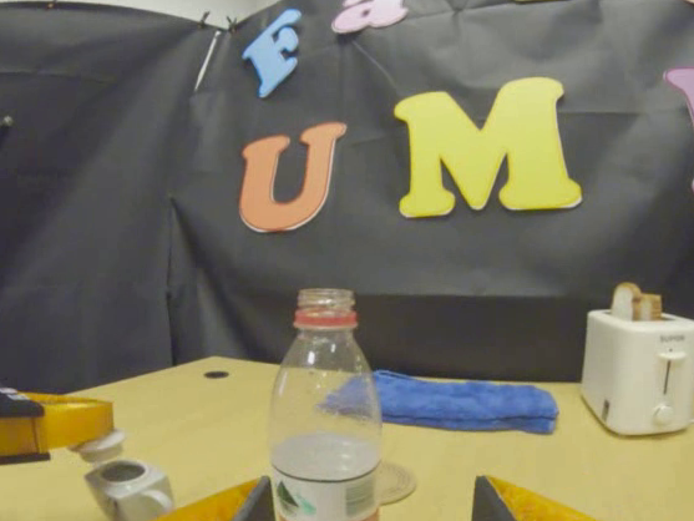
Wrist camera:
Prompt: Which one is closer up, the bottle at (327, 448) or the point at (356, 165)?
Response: the bottle at (327, 448)

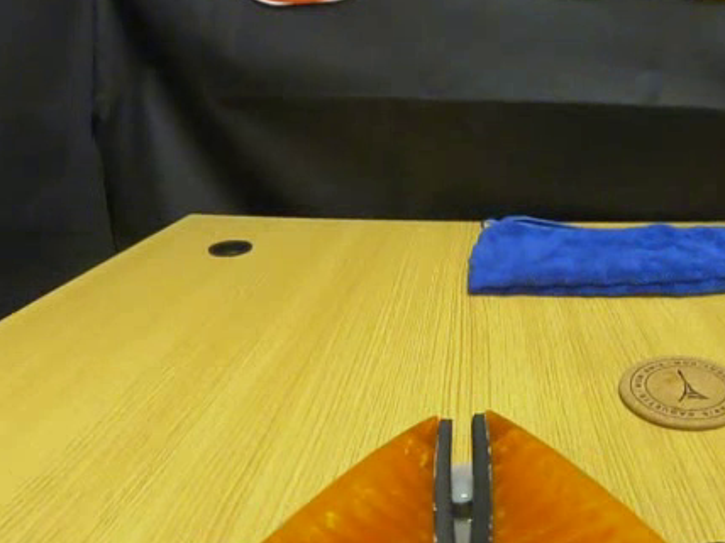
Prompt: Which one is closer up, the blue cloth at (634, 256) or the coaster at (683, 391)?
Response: the coaster

